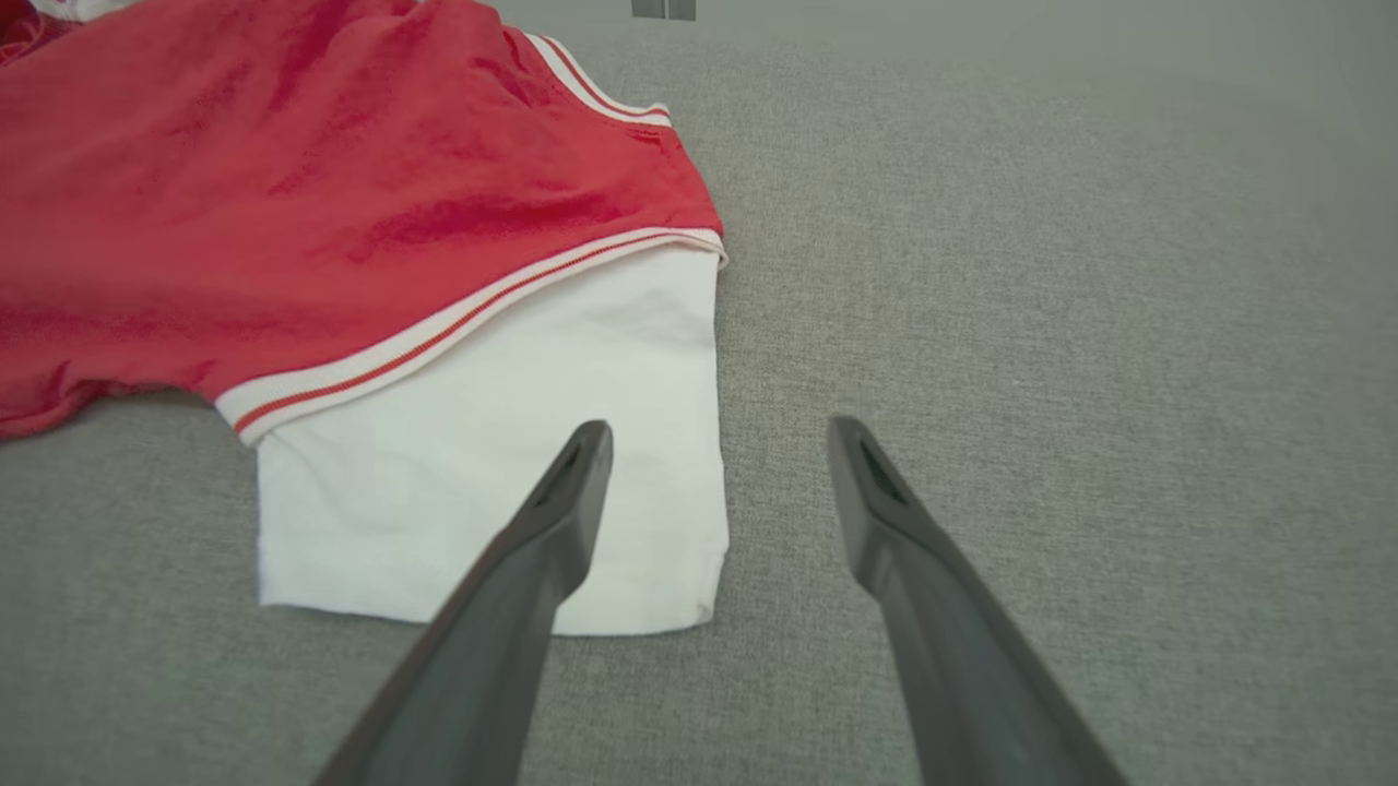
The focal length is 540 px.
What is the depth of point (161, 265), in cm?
18.8
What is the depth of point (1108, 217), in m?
0.223
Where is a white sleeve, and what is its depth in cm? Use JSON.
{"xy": [492, 459], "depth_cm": 15.8}
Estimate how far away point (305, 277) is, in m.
0.190
